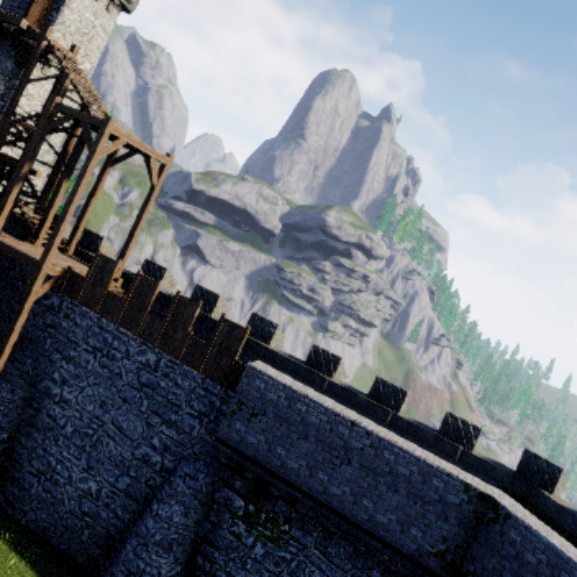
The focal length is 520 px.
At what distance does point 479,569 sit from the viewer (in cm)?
1372

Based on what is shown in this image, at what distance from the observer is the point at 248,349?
21.7 meters

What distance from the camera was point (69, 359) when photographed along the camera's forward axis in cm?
2048

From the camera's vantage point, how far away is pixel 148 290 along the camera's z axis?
64.1 ft

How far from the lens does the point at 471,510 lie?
14.3 m

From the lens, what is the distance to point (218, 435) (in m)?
17.3

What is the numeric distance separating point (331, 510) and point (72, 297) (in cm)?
1246

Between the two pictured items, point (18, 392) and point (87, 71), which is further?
point (87, 71)

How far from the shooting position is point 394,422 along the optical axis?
19.4m

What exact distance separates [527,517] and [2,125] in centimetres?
2364

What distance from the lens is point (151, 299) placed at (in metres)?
19.4

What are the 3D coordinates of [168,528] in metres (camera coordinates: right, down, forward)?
(-3.72, 7.53, 17.06)

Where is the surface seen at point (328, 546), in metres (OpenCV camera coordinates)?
(1.26, 7.73, 16.04)

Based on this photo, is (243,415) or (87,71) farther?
(87,71)

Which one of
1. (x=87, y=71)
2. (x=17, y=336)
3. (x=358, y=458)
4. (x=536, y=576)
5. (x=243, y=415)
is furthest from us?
(x=87, y=71)

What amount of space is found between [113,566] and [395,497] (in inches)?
366

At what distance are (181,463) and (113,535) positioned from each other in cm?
376

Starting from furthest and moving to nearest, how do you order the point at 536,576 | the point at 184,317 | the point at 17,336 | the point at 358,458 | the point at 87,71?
the point at 87,71, the point at 17,336, the point at 184,317, the point at 358,458, the point at 536,576

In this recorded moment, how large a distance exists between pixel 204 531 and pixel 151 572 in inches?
74.3

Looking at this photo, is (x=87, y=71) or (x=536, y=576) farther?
(x=87, y=71)

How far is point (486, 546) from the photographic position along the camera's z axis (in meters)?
13.8

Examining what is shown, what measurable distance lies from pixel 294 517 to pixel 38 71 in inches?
983

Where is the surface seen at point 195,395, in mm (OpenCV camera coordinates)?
(-3112, 3665, 18387)
